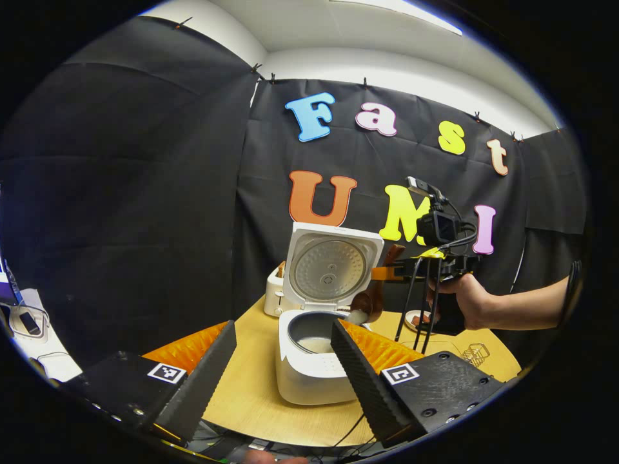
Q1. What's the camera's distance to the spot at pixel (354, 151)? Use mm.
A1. 904

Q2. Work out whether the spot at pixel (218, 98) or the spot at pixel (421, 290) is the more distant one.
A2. spot at pixel (421, 290)

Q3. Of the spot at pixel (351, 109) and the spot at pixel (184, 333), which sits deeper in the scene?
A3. spot at pixel (351, 109)

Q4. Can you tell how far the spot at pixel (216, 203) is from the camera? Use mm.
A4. 798

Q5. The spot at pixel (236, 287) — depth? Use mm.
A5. 951

